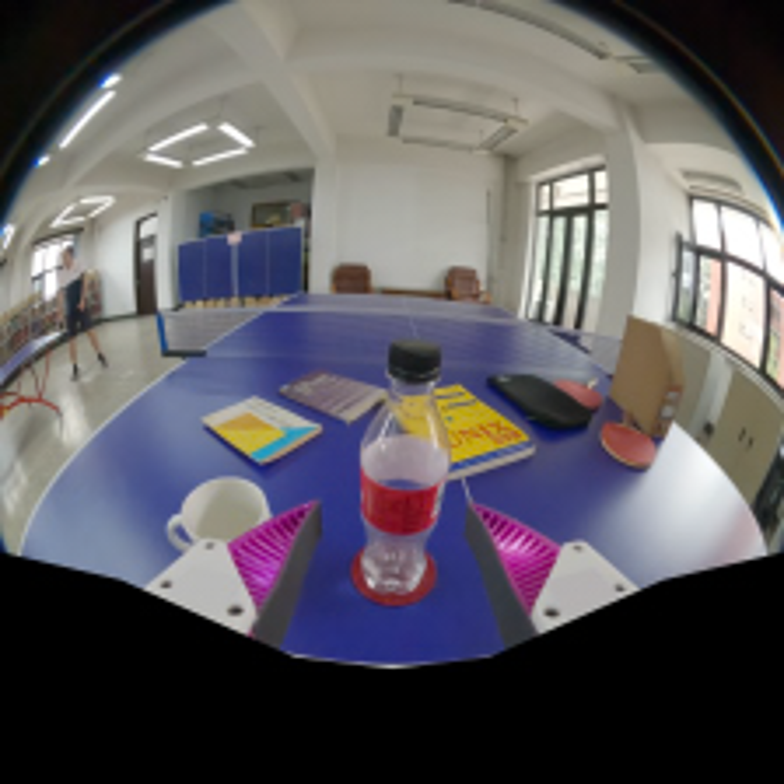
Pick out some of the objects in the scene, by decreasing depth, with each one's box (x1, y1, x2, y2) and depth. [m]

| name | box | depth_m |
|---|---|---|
| brown leather armchair | [444, 266, 490, 304] | 5.361 |
| brown leather armchair | [332, 262, 371, 294] | 5.181 |
| red table tennis paddle | [553, 378, 602, 410] | 0.732 |
| black pouch | [486, 374, 595, 430] | 0.655 |
| purple book | [280, 371, 385, 424] | 0.630 |
| red table tennis paddle | [602, 424, 658, 469] | 0.510 |
| yellow book | [434, 385, 536, 480] | 0.494 |
| blue and yellow book | [203, 399, 322, 462] | 0.492 |
| white mug | [168, 480, 270, 553] | 0.265 |
| red round coaster | [350, 550, 438, 606] | 0.260 |
| clear plastic bottle | [354, 340, 452, 606] | 0.175 |

